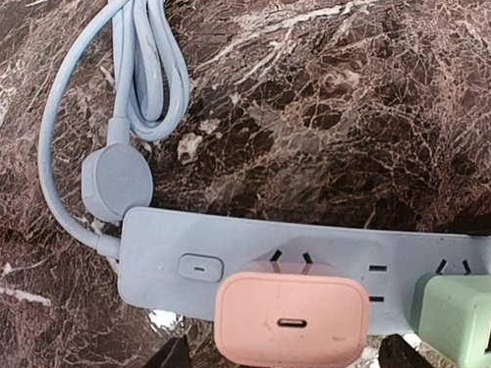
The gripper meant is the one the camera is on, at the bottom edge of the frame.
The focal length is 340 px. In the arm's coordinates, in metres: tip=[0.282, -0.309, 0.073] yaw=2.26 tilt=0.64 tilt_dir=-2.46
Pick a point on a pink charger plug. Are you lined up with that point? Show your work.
Pink charger plug: pixel (290, 318)
Spot straight below the gripper: (289, 355)
Error right in the image ~ 0.000 m
Error up in the image ~ 0.014 m
Image right, in the arm's axes = (cos(yaw), sin(yaw)) = (cos(2.26), sin(2.26)) = (-0.636, 0.772)
Image up, in the arm's axes = (-sin(yaw), cos(yaw)) = (-0.772, -0.636)
Move = error right * image right + error up * image up = 0.000 * (-0.636, 0.772) + 0.014 * (-0.772, -0.636) = (-0.011, -0.009) m
Target = tip + move = (0.282, -0.309) + (-0.011, -0.009) = (0.271, -0.318) m
Distance to move = sqrt((-0.011)**2 + (-0.009)**2) = 0.014 m
Lined up (within 0.02 m)? 0.014 < 0.02, so yes
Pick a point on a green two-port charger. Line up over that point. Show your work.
Green two-port charger: pixel (481, 318)
Spot straight below the gripper: (289, 355)
Error right in the image ~ 0.054 m
Error up in the image ~ 0.010 m
Image right, in the arm's axes = (cos(yaw), sin(yaw)) = (cos(2.26), sin(2.26)) = (-0.636, 0.772)
Image up, in the arm's axes = (-sin(yaw), cos(yaw)) = (-0.772, -0.636)
Move = error right * image right + error up * image up = 0.054 * (-0.636, 0.772) + 0.010 * (-0.772, -0.636) = (-0.042, 0.035) m
Target = tip + move = (0.282, -0.309) + (-0.042, 0.035) = (0.240, -0.274) m
Distance to move = sqrt((-0.042)**2 + 0.035**2) = 0.055 m
Lined up to begin with (within 0.02 m)? 0.055 >= 0.02, so no
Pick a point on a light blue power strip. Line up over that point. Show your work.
Light blue power strip: pixel (172, 249)
Spot straight below the gripper: (289, 355)
Error right in the image ~ -0.047 m
Error up in the image ~ 0.033 m
Image right, in the arm's axes = (cos(yaw), sin(yaw)) = (cos(2.26), sin(2.26)) = (-0.636, 0.772)
Image up, in the arm's axes = (-sin(yaw), cos(yaw)) = (-0.772, -0.636)
Move = error right * image right + error up * image up = -0.047 * (-0.636, 0.772) + 0.033 * (-0.772, -0.636) = (0.004, -0.057) m
Target = tip + move = (0.282, -0.309) + (0.004, -0.057) = (0.286, -0.366) m
Distance to move = sqrt(0.004**2 + (-0.057)**2) = 0.057 m
Lined up to begin with (within 0.02 m)? 0.057 >= 0.02, so no
